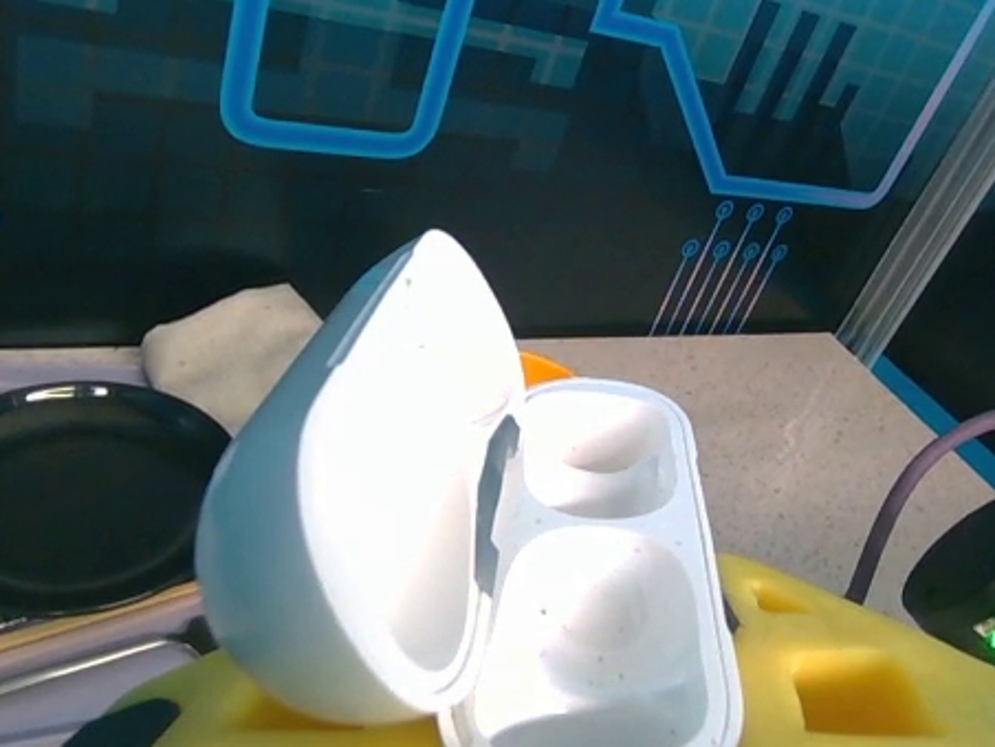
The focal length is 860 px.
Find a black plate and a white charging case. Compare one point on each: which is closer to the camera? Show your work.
Black plate: at (47, 501), depth ≈ 40.0 cm
White charging case: at (463, 549), depth ≈ 7.2 cm
Depths: 7.2 < 40.0
Closer: white charging case
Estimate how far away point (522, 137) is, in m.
0.581
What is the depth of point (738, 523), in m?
0.587
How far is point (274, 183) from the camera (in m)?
0.514
